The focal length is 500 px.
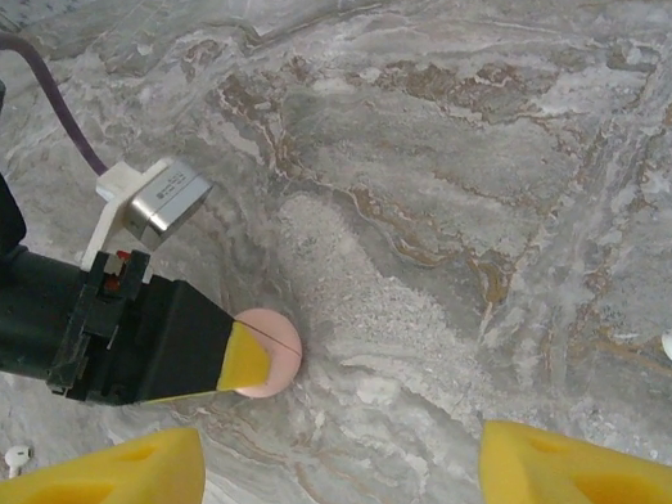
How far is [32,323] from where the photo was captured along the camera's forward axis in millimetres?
210

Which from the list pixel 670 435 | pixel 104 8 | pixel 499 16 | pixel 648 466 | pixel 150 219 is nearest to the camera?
pixel 648 466

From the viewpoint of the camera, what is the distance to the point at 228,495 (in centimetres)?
28.7

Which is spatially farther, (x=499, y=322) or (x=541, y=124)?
(x=541, y=124)

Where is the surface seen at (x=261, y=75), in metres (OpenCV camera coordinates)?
(-0.063, -0.149, 0.424)

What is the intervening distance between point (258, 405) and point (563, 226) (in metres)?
0.200

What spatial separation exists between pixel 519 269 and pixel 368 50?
0.210 metres

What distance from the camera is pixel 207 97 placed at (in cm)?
44.6

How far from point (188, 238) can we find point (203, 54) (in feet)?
0.650

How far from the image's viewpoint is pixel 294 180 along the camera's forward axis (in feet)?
1.179

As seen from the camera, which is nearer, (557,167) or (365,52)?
(557,167)

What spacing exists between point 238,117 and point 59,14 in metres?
0.479

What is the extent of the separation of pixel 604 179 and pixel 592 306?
0.070 meters

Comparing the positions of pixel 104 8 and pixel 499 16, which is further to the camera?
pixel 104 8

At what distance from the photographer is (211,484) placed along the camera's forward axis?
29.4cm

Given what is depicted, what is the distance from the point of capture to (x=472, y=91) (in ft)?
1.054

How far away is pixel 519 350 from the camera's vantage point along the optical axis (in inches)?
9.75

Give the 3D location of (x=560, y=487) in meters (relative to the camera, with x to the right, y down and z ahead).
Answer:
(0.030, 0.031, 0.065)

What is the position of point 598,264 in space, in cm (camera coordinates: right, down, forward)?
(13.0, 0.6, 24.7)

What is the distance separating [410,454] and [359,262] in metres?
0.114

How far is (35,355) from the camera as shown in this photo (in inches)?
8.28

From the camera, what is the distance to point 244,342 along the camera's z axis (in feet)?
0.835

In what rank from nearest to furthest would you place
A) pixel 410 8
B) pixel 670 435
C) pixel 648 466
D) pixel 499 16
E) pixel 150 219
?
pixel 648 466 < pixel 670 435 < pixel 150 219 < pixel 499 16 < pixel 410 8
